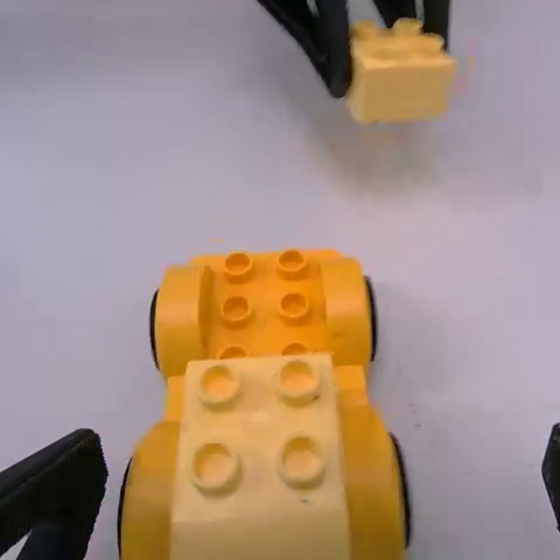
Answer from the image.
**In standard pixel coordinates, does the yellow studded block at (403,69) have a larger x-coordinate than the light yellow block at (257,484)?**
yes

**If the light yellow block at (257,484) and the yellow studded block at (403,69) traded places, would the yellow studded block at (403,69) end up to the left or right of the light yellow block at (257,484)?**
left

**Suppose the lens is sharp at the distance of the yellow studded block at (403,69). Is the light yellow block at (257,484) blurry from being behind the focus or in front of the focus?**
in front of the focus

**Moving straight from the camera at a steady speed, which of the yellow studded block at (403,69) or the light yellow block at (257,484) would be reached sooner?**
the light yellow block

